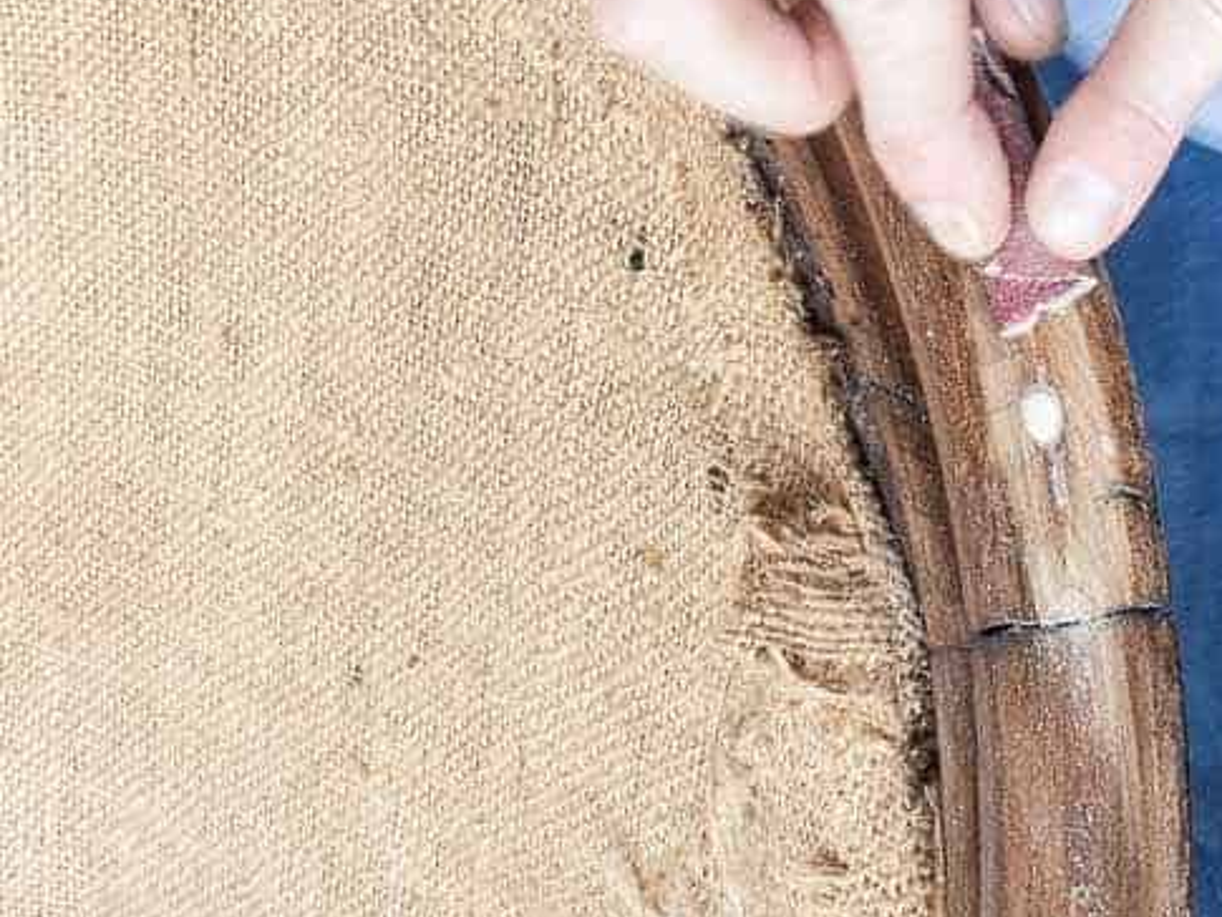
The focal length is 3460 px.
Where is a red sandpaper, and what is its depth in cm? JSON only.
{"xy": [1021, 248], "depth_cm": 50.9}
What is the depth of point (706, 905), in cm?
54.4
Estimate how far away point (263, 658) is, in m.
0.605
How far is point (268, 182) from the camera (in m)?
0.571
